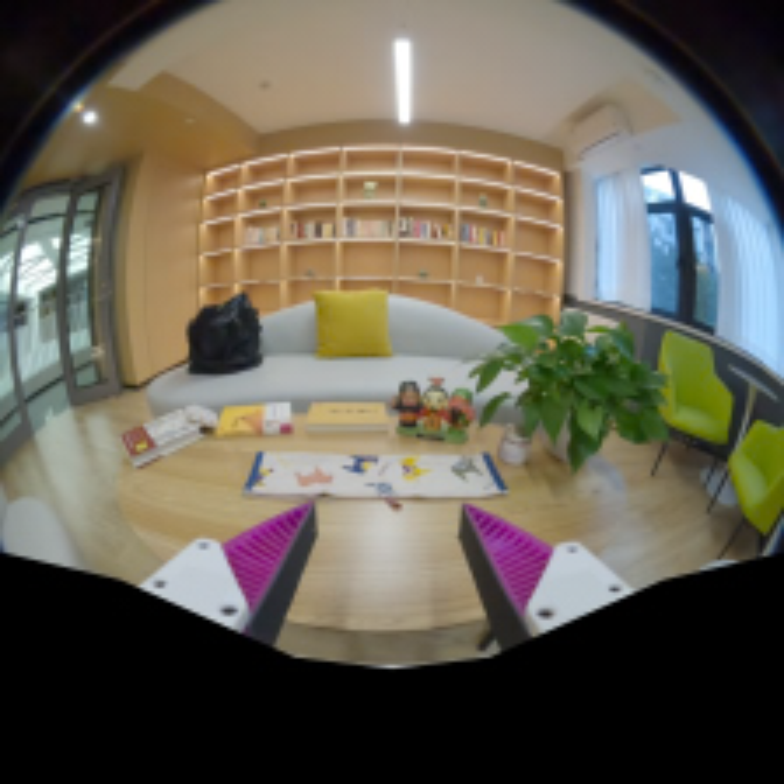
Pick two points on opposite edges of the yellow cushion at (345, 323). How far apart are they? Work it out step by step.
Real size ≈ 37.2 cm
Opposite edges: (316, 323), (386, 323)
Apparent size = 386 - 316 = 70 px
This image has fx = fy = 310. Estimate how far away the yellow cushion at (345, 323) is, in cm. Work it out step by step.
Distance = focal length × real size / apparent size = 310 × 37.2 / 70 = 164.7 cm
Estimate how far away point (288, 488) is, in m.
0.517
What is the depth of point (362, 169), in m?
2.384
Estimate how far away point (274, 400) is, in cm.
111.6
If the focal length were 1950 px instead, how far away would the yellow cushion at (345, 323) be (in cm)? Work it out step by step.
Distance = focal length × real size / apparent size = 1950 × 37.2 / 70 = 1036.3 cm
